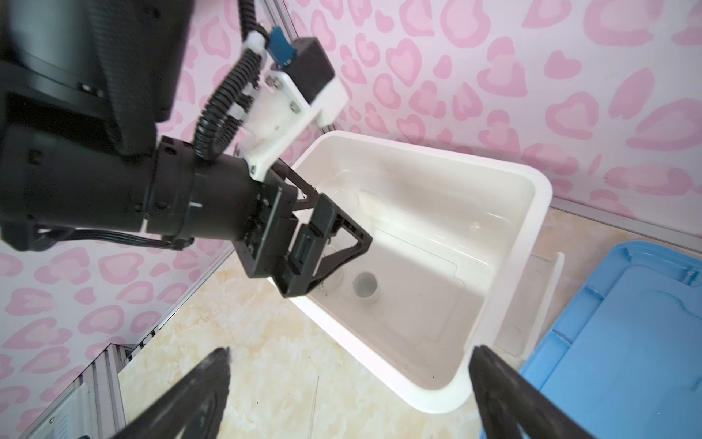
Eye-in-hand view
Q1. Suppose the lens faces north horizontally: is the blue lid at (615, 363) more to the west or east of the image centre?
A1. east

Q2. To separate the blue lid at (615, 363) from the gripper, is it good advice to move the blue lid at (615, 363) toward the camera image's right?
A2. yes

